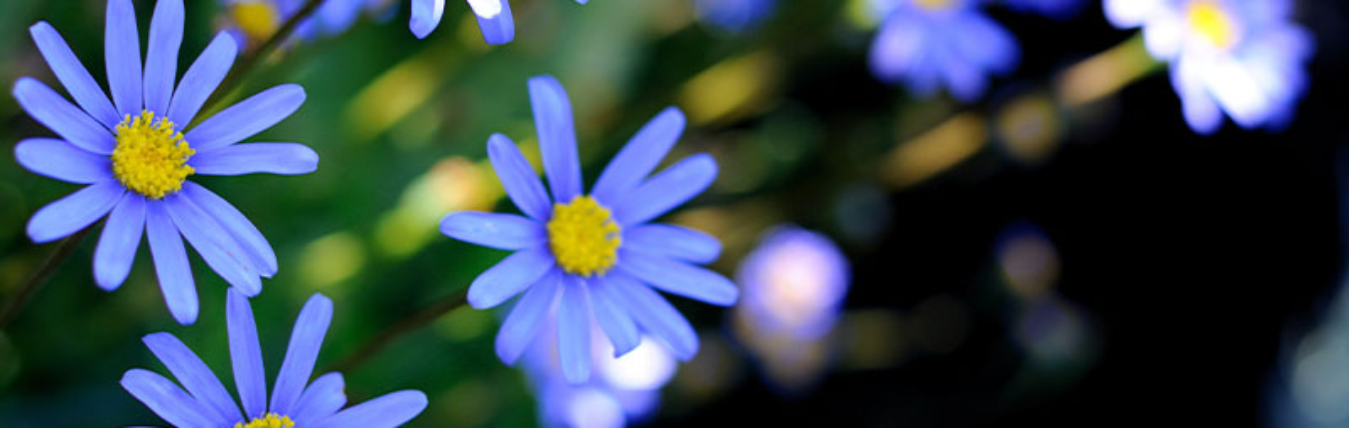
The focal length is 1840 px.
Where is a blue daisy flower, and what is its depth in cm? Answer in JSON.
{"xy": [592, 241], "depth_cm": 21.0}
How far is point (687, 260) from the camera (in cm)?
21.9
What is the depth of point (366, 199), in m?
0.273
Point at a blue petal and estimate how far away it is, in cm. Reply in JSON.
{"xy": [257, 159], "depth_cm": 18.6}
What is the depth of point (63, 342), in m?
0.263
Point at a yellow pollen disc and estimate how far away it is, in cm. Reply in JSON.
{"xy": [150, 155], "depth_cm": 18.4}
